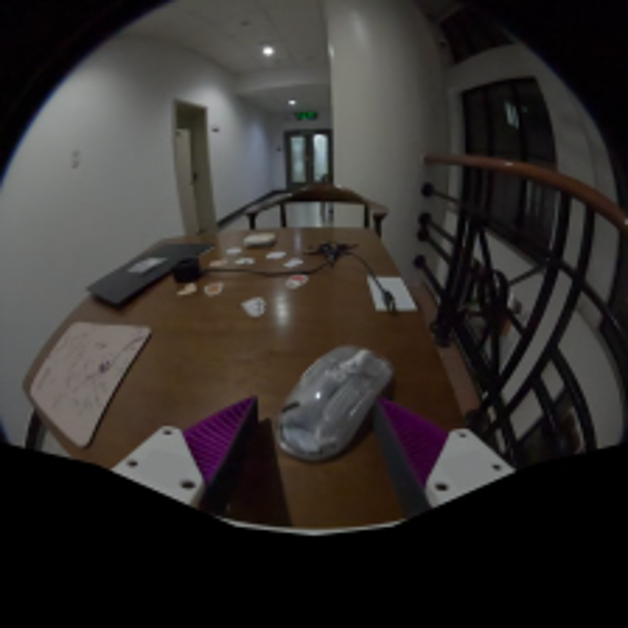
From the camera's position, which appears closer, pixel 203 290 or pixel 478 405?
pixel 203 290

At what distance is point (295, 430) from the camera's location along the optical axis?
0.17 meters

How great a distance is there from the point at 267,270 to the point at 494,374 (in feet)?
2.62

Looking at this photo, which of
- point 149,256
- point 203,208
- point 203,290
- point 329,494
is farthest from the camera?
point 203,208

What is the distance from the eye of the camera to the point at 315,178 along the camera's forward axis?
20.602ft

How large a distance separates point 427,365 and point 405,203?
54.82 inches

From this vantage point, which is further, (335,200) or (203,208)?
(203,208)

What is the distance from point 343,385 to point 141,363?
0.25m

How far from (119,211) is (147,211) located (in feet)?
1.47

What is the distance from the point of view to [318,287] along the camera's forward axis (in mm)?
393

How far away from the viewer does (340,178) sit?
1.53 m

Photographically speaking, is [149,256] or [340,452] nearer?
[340,452]

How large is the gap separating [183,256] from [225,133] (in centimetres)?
417.9

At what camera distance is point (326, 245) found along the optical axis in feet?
1.73

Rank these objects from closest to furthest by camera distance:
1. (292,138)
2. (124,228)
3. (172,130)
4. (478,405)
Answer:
1. (478,405)
2. (124,228)
3. (172,130)
4. (292,138)

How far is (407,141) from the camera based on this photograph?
1.11 m

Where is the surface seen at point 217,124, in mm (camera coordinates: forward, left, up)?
(2819, 1572, 3047)

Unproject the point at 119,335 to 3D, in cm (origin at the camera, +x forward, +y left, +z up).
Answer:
(29.0, 30.6, -3.4)

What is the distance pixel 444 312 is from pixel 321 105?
6254 millimetres

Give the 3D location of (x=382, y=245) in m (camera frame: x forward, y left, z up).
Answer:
(0.569, -0.166, 0.166)

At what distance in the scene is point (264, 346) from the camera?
279mm

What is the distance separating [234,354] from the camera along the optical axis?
0.878 feet

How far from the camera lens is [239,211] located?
4.55 m
